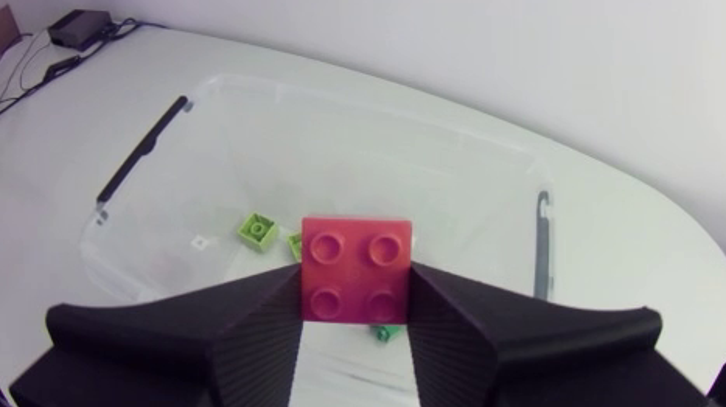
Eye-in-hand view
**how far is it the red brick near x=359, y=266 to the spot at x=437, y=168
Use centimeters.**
18.0

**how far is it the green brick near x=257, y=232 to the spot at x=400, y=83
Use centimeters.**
35.0

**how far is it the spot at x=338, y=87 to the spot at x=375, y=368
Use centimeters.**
41.3

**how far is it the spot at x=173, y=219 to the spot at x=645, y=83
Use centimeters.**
59.6

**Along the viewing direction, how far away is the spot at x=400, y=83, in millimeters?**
561

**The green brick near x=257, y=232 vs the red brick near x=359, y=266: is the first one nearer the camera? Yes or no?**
No.

